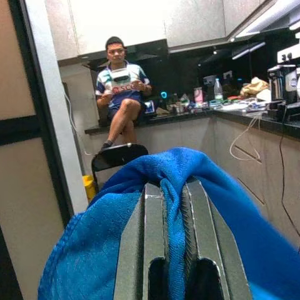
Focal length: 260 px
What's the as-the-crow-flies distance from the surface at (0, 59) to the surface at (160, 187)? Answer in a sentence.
I get 41.4 in.

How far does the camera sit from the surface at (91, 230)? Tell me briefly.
About 4.6 in from the camera.

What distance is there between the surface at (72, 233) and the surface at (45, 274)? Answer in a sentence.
The distance is about 1.1 in.

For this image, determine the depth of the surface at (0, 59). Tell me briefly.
Close to 36.1 in.

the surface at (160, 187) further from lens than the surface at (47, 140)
No.

